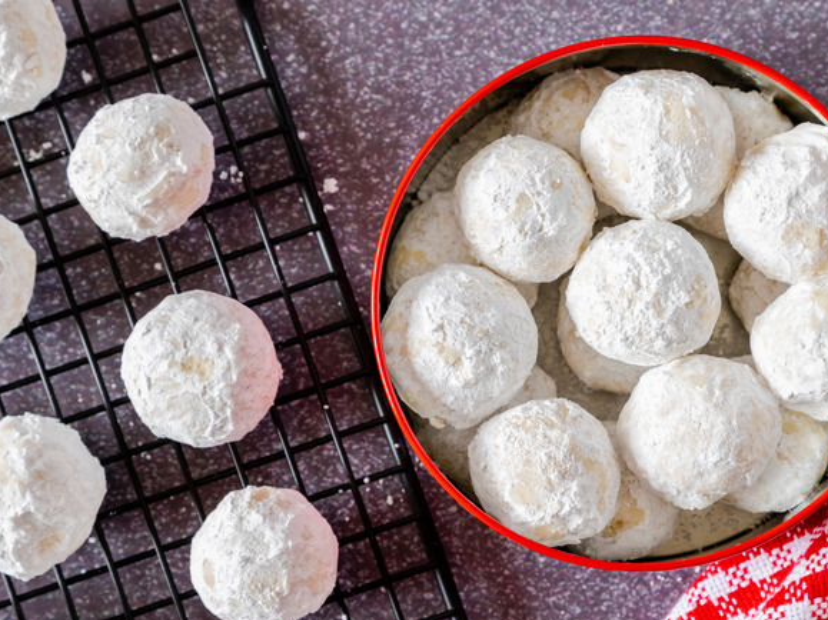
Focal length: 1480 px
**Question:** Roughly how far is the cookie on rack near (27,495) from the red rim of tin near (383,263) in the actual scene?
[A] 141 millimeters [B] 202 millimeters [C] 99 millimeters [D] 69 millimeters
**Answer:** C

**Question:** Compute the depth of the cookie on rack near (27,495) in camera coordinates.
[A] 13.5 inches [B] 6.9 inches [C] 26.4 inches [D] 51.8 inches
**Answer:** A

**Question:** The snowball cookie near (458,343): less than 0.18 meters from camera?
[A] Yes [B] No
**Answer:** B

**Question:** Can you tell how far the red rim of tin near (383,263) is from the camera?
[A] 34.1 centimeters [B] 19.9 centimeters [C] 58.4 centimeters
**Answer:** A

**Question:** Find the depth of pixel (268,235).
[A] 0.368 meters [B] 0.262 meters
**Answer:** A

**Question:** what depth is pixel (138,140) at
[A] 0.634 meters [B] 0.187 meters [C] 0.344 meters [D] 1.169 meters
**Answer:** C

